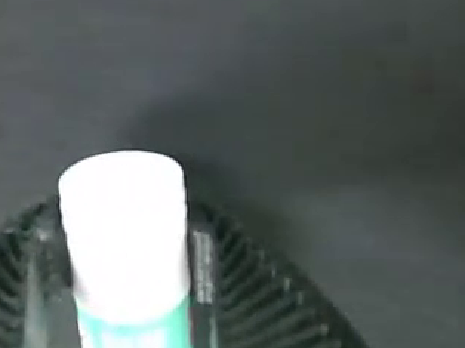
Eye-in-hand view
Q1. Is the width of the white cap at pixel column 122, row 196 too great for fingers that open to 10mm? True or false?
A1. True

Q2. In which direction, left or right, would the white cap at pixel column 122, row 196 need to slide to be horizontally centred in this wrist-camera image?
A2. Right

